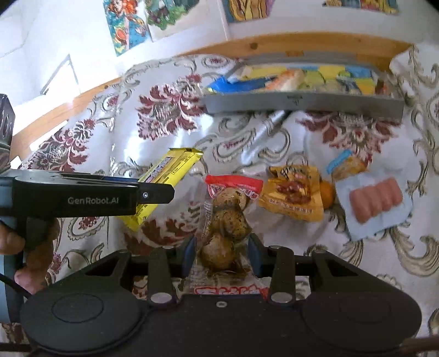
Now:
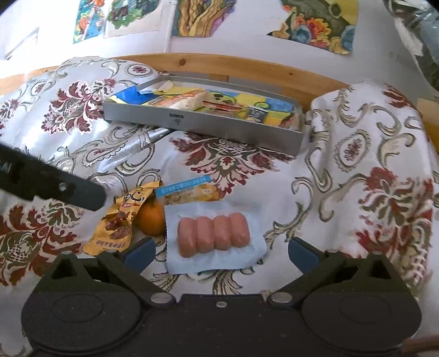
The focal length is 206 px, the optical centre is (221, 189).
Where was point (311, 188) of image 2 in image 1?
[425, 148]
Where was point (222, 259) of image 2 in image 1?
[388, 218]
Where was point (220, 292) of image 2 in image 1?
[399, 244]
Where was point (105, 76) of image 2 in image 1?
[185, 73]
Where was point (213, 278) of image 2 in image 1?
[388, 236]
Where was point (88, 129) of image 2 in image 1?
[194, 127]
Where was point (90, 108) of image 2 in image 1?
[187, 106]
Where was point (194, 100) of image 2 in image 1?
[294, 80]
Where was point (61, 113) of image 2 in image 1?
[154, 118]
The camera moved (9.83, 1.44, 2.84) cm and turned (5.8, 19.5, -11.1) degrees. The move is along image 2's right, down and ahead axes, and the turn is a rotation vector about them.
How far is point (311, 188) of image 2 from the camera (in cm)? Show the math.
In image 1: (425, 148)
Lens distortion: too large to triangulate
Depth: about 21.3 cm
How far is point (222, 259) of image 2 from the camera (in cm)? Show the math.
In image 1: (388, 218)
Lens distortion: too large to triangulate
Depth: about 16.8 cm
